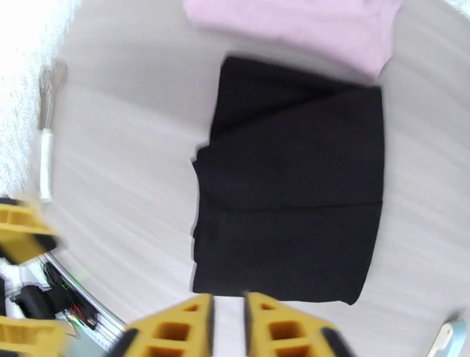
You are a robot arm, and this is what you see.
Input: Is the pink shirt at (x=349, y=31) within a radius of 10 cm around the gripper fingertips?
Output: No.
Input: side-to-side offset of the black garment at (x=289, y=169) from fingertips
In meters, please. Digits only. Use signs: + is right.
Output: 0.054
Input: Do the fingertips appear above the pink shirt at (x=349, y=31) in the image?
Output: No.
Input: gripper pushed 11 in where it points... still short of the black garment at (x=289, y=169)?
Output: No.
